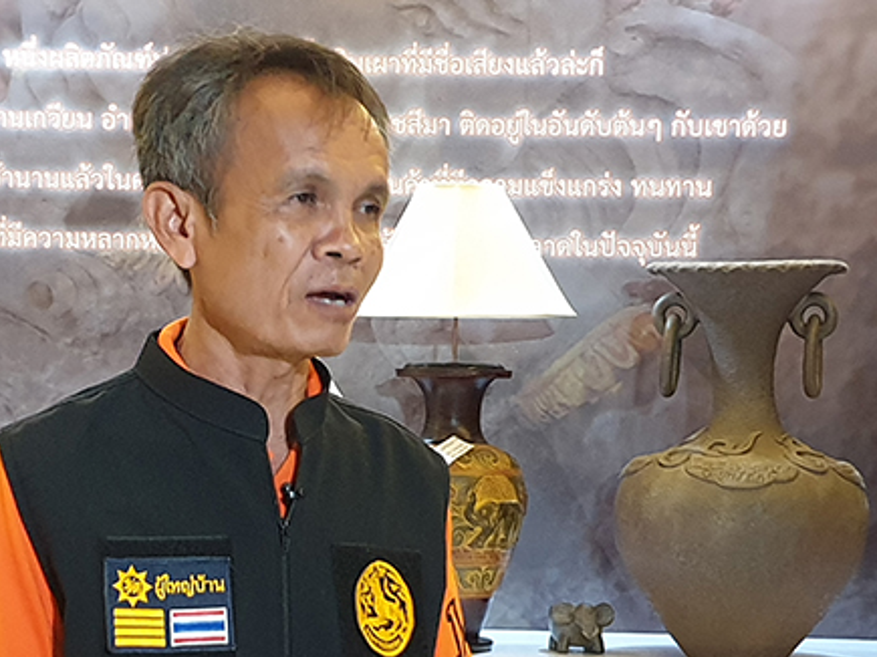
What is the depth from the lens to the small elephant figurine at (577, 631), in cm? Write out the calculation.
Edges: (548, 618), (615, 618)
True size across the view ≈ 13.1 cm
Apparent size = 615 − 548 = 67 px
Focal length ≈ 1790 px
Distance = focal length × true size ÷ apparent size = 1790 × 13.1 ÷ 67 = 350.0 cm
